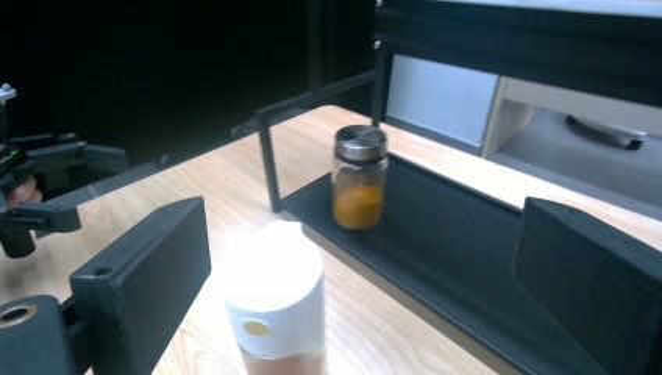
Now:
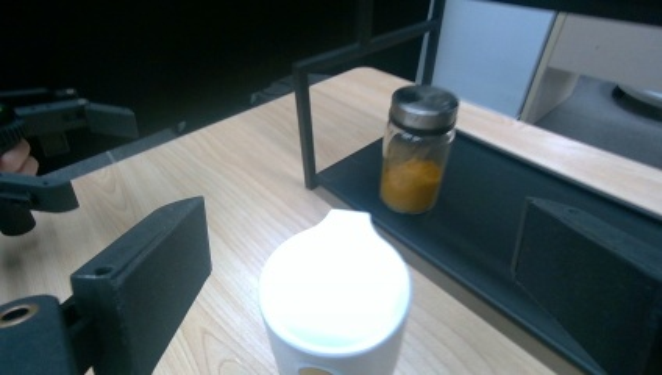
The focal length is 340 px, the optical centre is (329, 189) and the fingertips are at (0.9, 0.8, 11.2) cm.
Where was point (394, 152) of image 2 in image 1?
[342, 179]
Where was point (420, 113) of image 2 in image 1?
[357, 148]
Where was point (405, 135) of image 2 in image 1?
[347, 165]
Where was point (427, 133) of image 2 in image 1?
[364, 163]
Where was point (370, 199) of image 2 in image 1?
[325, 219]
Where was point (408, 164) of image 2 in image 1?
[356, 189]
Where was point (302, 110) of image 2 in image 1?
[265, 147]
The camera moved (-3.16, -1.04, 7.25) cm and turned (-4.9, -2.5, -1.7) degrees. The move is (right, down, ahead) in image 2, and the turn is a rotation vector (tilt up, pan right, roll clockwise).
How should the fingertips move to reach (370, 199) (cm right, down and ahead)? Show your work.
Match in image 1: (325, 219)
Lens distortion: small
With the camera's turn undone = (325, 219) rotated by (4.9, 2.5, 1.7) degrees = (339, 190)
Disparity in x = 339 − 370 = -31 px
Pixels from centre = 339 − 329 = 10 px
Depth = (focal length × move right − pixels from centre × move ahead) / disparity = (340 × (-3.16) − 10 × 7.25) / (-31) = (-1074.4 − 72.5) / (-31) = -1146.9 / (-31) = 37.0 cm
Right of the camera = (x − centre x) × depth / focal length = (370 − 329) × 37.0 / 340 = 4.5 cm
Down from the camera = (y − centre y) × depth / focal length = (199 − 189) × 37.0 / 340 = 1.1 cm
From the fingertips = (right, down, depth) − fingertips = (4.5, 1.1, 37.0) − (0.9, 0.8, 11.2) = (3.6, 0.3, 25.8) cm
Would the fingertips close on that exact spot? no
